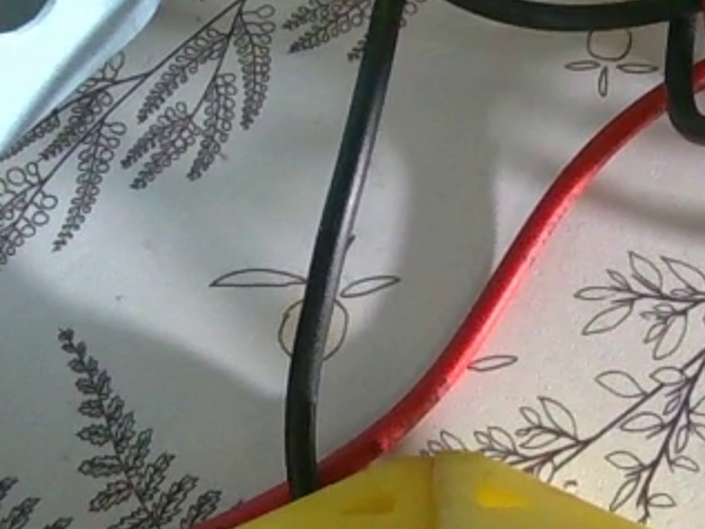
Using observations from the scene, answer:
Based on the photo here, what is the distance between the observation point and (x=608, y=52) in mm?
107

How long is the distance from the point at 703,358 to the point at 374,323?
38 mm

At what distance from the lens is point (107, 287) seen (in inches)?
4.32

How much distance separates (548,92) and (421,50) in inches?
0.68

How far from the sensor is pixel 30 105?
0.106 metres

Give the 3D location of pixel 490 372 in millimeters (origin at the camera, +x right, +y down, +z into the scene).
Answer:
(16, 12, 101)

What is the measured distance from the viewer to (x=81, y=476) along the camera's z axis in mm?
105

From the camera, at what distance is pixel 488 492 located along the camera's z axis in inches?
3.29

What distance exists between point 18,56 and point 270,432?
0.167ft

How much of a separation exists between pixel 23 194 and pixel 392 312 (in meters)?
0.050

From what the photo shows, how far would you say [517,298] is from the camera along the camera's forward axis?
0.103m

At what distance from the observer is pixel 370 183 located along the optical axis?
0.108 m

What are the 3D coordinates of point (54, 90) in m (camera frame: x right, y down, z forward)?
(-0.036, -0.021, 0.107)

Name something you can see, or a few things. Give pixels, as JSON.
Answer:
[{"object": "black cable", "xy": [334, 250]}]

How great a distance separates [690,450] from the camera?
0.097 metres
